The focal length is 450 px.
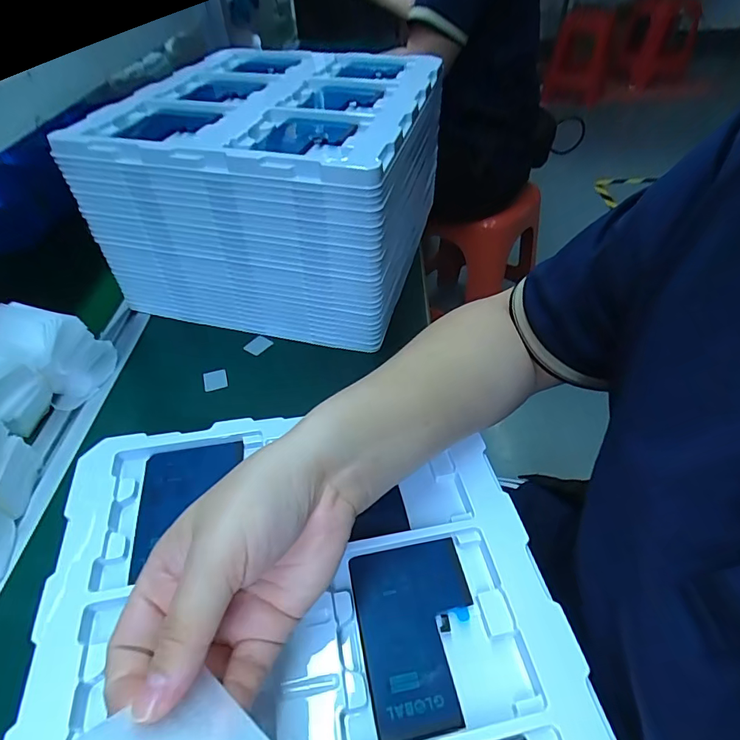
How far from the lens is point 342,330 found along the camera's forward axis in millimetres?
434

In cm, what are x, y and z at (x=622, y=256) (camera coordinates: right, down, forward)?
(14.0, -6.3, 25.2)

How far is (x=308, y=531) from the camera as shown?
21.0cm

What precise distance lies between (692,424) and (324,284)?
0.288 meters

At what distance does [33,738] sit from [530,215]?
49.65 inches

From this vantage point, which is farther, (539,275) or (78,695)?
(539,275)

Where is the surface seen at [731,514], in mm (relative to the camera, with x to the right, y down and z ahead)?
(146, 58, 183)

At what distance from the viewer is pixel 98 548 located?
0.901 ft

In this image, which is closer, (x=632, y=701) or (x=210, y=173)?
(x=632, y=701)

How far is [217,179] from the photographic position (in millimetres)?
356

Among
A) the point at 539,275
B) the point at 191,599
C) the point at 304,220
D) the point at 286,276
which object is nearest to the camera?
the point at 191,599

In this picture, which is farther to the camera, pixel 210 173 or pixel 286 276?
pixel 286 276

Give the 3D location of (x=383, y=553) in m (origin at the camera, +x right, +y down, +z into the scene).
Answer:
(0.008, 0.113, 0.279)

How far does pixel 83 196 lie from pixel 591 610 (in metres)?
0.495

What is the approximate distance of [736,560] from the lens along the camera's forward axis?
0.178 meters

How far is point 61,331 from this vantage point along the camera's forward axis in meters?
0.369

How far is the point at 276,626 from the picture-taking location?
207 mm

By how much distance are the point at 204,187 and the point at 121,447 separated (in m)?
0.210

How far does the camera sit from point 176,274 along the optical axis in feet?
1.453

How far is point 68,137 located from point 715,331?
0.474 metres

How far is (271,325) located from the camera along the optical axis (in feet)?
1.496

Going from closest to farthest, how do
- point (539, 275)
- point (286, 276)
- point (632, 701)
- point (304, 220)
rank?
point (632, 701), point (539, 275), point (304, 220), point (286, 276)

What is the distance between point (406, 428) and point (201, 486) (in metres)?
0.152
